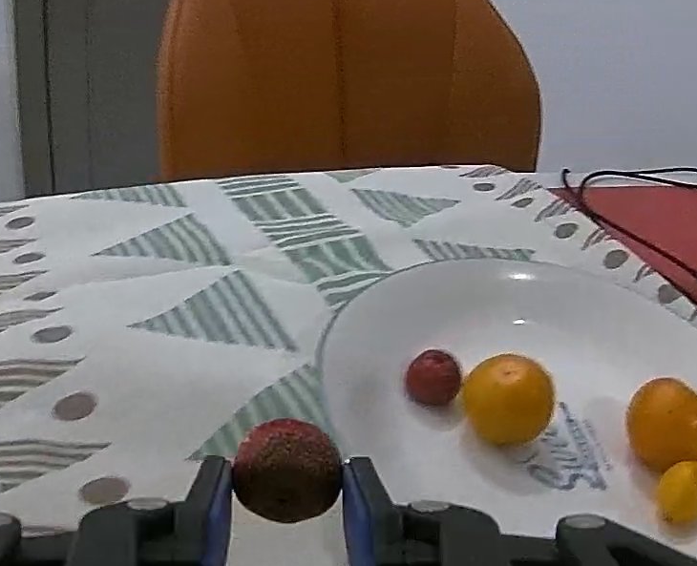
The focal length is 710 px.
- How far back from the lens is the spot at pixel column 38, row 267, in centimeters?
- 36.9 centimeters
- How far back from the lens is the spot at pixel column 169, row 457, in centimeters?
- 26.4 centimeters
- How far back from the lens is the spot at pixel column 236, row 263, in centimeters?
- 39.1 centimeters
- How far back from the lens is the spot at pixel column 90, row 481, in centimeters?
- 24.7 centimeters
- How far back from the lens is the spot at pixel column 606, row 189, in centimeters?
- 59.7 centimeters
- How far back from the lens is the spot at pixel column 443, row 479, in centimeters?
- 27.0 centimeters
